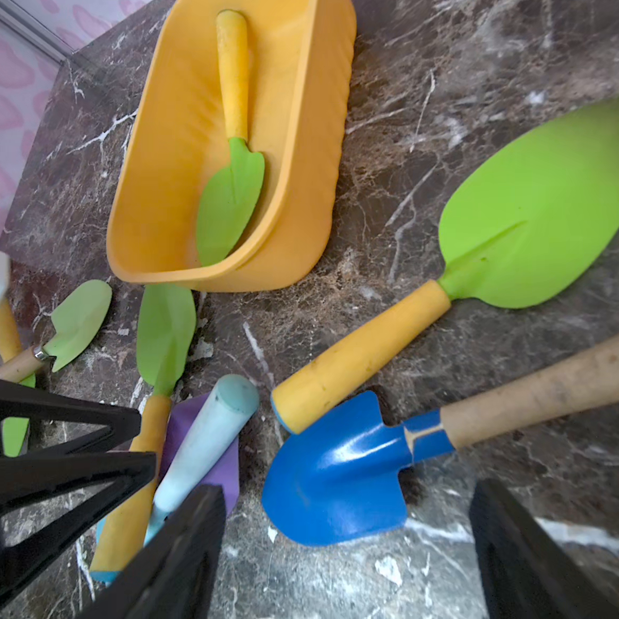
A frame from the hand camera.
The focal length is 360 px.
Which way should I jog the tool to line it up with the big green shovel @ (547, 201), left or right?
right
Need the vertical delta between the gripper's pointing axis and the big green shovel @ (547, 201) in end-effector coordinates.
2.0 inches up
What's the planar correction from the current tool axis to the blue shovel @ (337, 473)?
0.1 inches left, 2.8 inches down
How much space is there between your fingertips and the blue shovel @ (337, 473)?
3.8 inches
